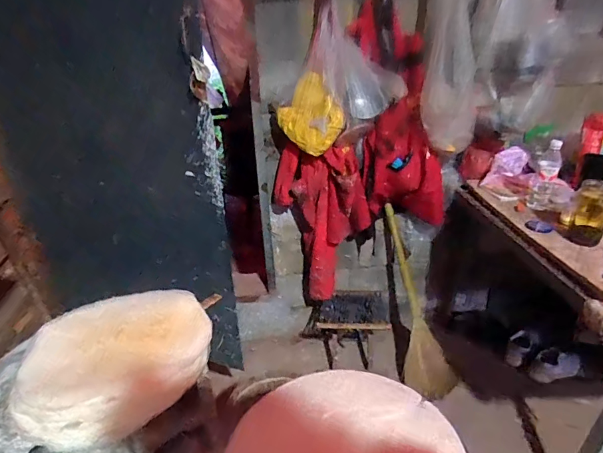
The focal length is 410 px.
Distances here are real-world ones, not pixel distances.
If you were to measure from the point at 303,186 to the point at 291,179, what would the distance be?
5.6 cm

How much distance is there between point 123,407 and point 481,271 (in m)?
1.74

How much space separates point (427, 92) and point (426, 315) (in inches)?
46.34

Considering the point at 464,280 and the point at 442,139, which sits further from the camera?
the point at 464,280

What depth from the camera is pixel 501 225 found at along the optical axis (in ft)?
4.50

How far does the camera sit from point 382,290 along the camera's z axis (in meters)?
2.03

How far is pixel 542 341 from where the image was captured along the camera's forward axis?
195.3cm

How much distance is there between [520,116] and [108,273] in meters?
1.80

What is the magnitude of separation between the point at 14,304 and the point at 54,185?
53.2 centimetres

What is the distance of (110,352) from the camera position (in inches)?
34.01

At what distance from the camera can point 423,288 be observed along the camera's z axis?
2.06m

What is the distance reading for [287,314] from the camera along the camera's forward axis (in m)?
2.06

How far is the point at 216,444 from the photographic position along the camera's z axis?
1050 mm

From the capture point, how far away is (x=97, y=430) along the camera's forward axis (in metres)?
0.73

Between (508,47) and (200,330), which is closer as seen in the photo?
(200,330)

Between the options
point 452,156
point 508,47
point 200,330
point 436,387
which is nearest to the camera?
point 200,330

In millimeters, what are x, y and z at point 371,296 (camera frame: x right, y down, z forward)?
(333, 333, 1967)

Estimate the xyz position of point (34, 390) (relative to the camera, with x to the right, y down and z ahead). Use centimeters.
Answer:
(-50.0, 30.8, 77.0)

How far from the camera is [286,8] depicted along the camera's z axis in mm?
1475

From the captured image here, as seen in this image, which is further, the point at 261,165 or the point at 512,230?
the point at 261,165

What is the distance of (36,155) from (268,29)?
0.97m

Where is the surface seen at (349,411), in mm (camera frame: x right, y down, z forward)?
(85, 325, 723)

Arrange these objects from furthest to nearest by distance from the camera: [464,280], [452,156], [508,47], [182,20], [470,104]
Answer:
[464,280]
[452,156]
[470,104]
[508,47]
[182,20]
